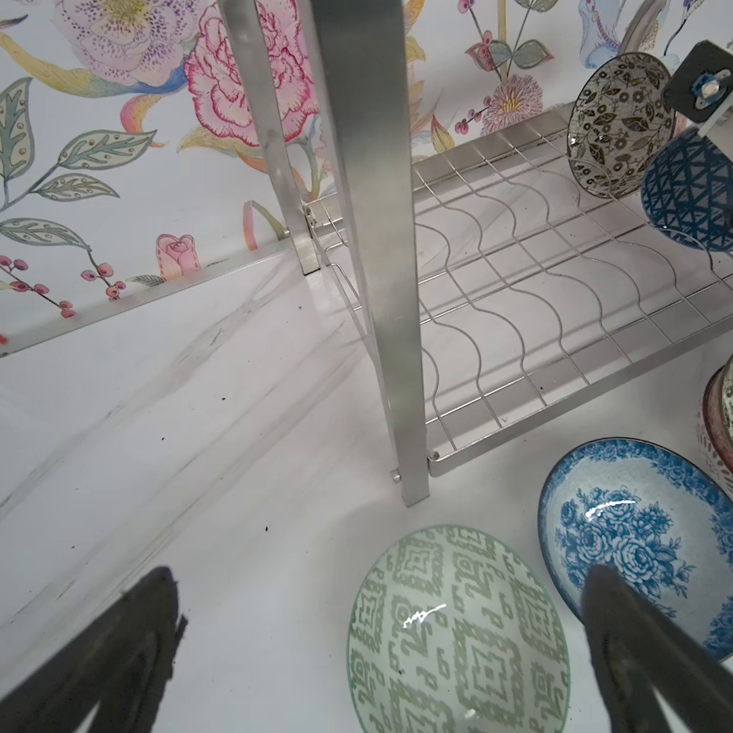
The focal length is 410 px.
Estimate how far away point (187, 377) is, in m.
0.408
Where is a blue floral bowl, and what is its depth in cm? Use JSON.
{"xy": [633, 510], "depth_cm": 29.0}
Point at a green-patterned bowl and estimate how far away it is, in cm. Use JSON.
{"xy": [457, 658], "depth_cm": 26.4}
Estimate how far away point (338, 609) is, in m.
0.291
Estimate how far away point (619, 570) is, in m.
0.277
